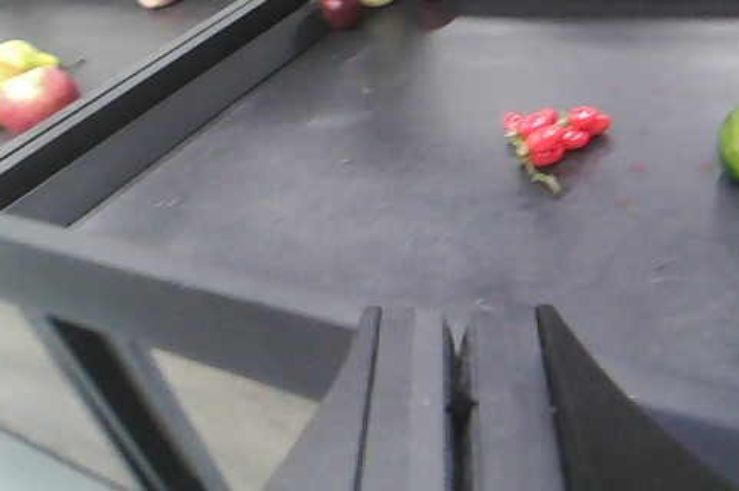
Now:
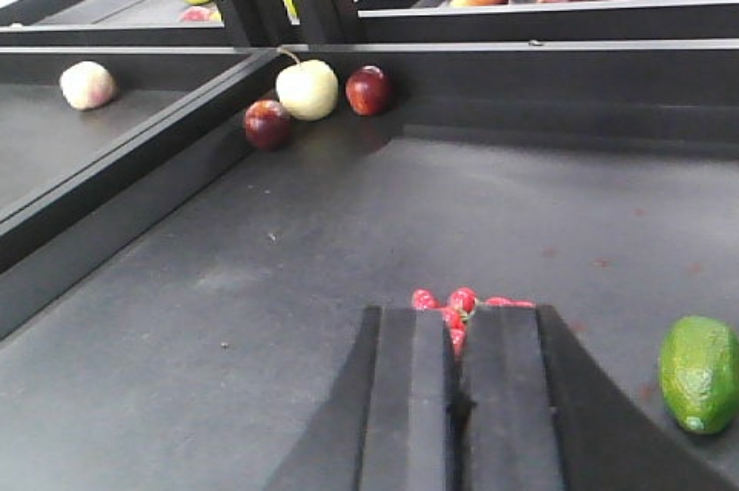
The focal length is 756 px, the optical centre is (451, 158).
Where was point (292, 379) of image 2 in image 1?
[409, 179]
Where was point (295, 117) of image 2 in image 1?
[363, 3]
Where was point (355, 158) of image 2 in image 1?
[425, 32]
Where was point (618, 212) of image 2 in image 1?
[668, 57]
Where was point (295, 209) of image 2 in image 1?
[380, 70]
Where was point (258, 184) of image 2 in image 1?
[341, 55]
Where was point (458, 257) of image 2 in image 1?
[534, 94]
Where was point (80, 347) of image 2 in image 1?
[217, 170]
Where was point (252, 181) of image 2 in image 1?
[335, 53]
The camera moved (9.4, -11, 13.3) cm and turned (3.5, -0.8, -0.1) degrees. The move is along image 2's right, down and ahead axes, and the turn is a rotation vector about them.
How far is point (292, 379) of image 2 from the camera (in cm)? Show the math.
Same point in image 1: (409, 179)
Lens distortion: small
Corrected for the turn = (409, 179) rotated by (-3.5, 0.8, 0.1) degrees = (419, 225)
Shift in y = 225 - 379 = -154 px
Pixels from centre = 225 - 158 = 67 px
Depth = (focal length * move down - pixels from centre * move ahead) / shift = (756 * (-11) - 67 * 13.3) / (-154) = (-8316 - 891.1) / (-154) = -9207.1 / (-154) = 59.8 cm
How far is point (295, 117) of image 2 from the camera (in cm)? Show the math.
Same point in image 1: (363, 3)
Lens distortion: small
Corrected for the turn = (363, 3) rotated by (-3.5, 0.8, 0.1) degrees = (375, 51)
Shift in x = 375 - 295 = 80 px
Pixels from centre = 375 - 451 = -76 px
Depth = (focal length * move right - pixels from centre * move ahead) / shift = (756 * 9.4 - (-76) * 13.3) / 80 = (7106.4 - (-1010.8)) / 80 = 8117.2 / 80 = 101.5 cm
